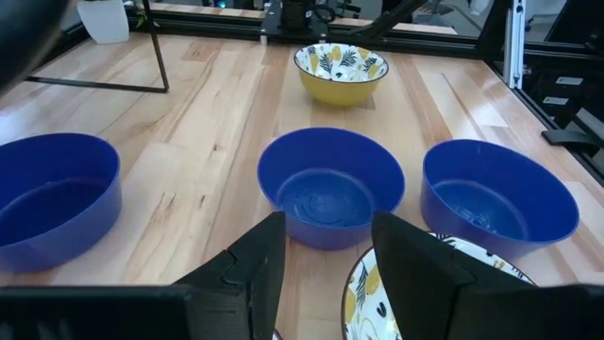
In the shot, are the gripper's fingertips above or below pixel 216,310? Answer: above
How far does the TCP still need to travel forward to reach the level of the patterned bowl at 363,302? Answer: about 1.9 in
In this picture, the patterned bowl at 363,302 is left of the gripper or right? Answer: right
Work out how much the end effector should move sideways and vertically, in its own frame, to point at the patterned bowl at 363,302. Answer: right 1.0 in, down 3.2 in
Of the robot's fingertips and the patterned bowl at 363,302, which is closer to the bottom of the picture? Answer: the patterned bowl at 363,302
